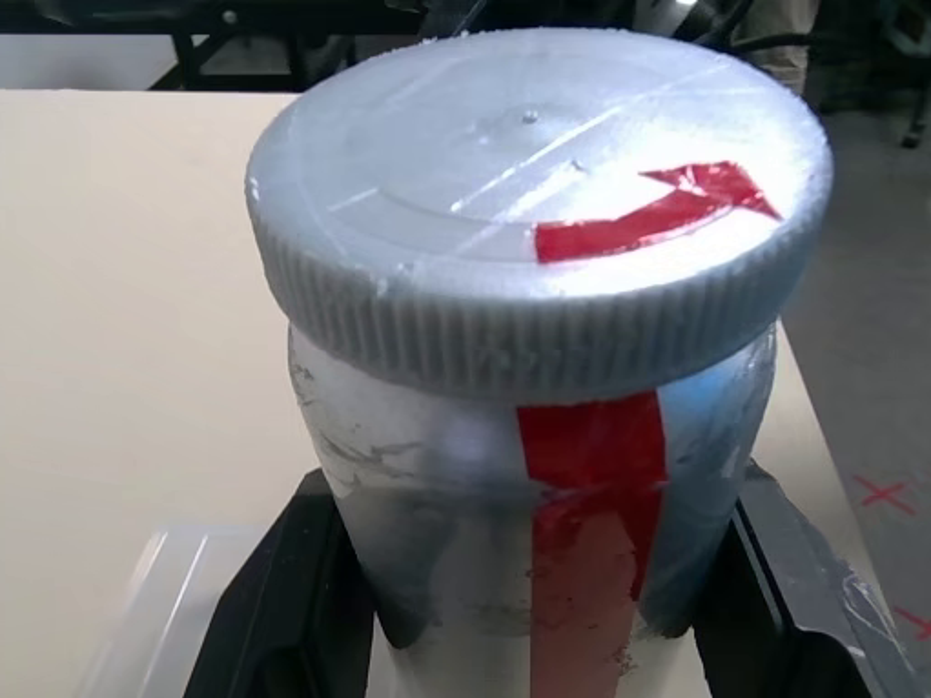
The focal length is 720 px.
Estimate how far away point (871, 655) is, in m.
0.081
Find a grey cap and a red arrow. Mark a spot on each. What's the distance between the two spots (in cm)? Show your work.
Grey cap: pixel (527, 217), depth ≈ 6.6 cm
Red arrow: pixel (709, 190), depth ≈ 6.7 cm
Offset across the image ≈ 1.7 cm
Depth offset = 6.7 - 6.6 = 0.1 cm
Distance = √(offset across the image² + depth offset²) = √(1.7² + 0.1²) = 1.7 cm
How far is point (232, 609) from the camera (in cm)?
9.2
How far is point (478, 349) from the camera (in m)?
0.062
